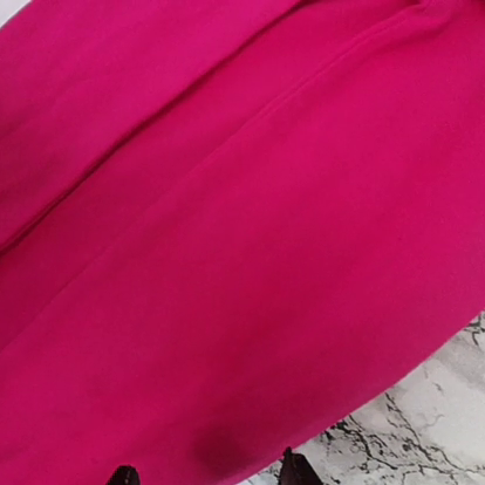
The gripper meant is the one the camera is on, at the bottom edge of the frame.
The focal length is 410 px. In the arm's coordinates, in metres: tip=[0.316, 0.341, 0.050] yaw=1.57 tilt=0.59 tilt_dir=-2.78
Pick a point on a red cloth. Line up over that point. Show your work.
Red cloth: pixel (173, 229)
Where the gripper would land: (224, 442)
Gap right in the picture ≈ -0.016 m
Gap up in the picture ≈ 0.073 m
Picture right, in the arm's axes = (cos(yaw), sin(yaw)) = (cos(1.57), sin(1.57)) = (0.001, 1.000)
Picture up, in the arm's axes = (-sin(yaw), cos(yaw)) = (-1.000, 0.001)
Move = gap right × picture right + gap up × picture up = -0.016 × (0.001, 1.000) + 0.073 × (-1.000, 0.001) = (-0.073, -0.016) m
Goal = tip + move = (0.316, 0.341) + (-0.073, -0.016) = (0.243, 0.325) m
Length of the move = √((-0.073)² + (-0.016)²) = 0.075 m
Lined up before the move (within 0.02 m)? 0.075 ≥ 0.02, so no
